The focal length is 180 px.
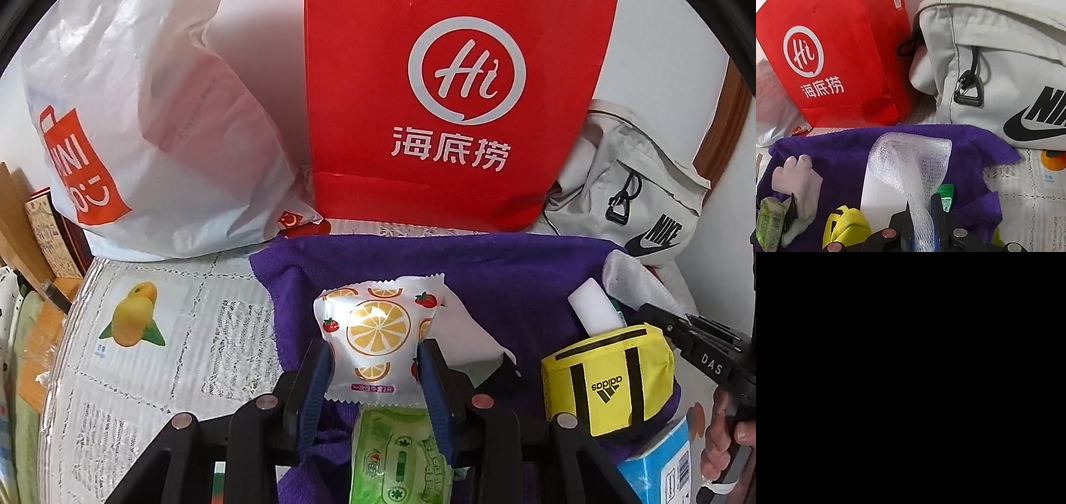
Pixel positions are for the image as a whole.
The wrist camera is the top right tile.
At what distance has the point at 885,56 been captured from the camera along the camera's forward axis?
7.84 inches

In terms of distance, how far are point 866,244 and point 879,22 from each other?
208 mm

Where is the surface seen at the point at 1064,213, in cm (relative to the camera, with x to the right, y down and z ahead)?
(17.2, 9.1, 12.2)

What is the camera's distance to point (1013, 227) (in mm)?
133

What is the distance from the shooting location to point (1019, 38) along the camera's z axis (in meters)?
0.129

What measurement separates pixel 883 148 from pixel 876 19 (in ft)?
0.475

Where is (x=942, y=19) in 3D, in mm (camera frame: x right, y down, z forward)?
(29, -113, 157)

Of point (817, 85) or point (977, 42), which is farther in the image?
point (817, 85)

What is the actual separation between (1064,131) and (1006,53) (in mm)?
111

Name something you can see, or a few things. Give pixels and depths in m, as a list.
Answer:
- white glove (801,182): 0.186 m

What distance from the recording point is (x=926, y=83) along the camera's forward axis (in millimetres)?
221

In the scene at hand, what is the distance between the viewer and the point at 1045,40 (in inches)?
4.73

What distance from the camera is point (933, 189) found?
123 mm

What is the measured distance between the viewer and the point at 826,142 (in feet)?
0.792

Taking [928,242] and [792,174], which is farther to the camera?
[792,174]

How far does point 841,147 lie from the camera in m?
0.242

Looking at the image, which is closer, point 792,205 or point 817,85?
point 792,205

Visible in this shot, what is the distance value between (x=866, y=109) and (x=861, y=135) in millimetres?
42
